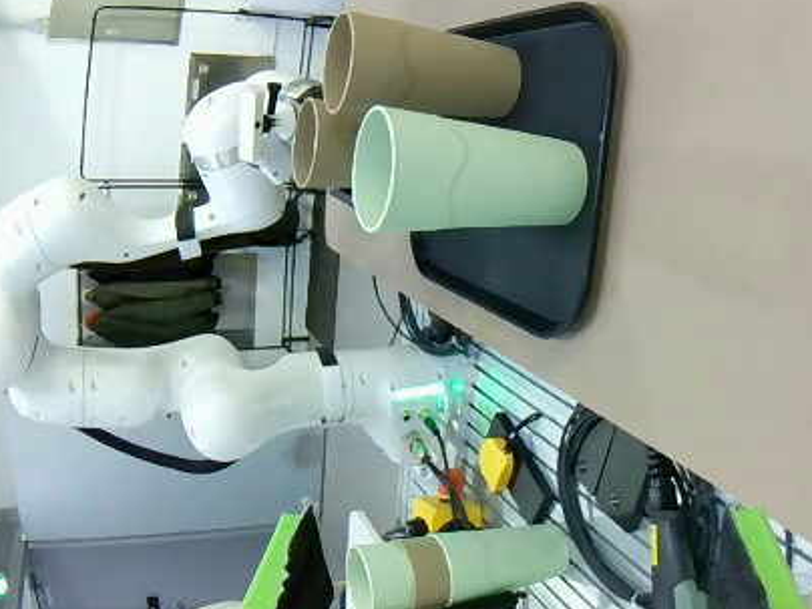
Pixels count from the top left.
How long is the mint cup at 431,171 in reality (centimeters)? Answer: Looks like 17.3 cm.
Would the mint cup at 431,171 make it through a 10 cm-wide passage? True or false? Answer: true
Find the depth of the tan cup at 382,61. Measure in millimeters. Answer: 542 mm, roughly.
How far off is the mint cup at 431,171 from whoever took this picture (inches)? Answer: Approximately 18.1 in.
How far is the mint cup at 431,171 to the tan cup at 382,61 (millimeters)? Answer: approx 145 mm
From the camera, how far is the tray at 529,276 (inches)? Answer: Maybe 24.1 in.
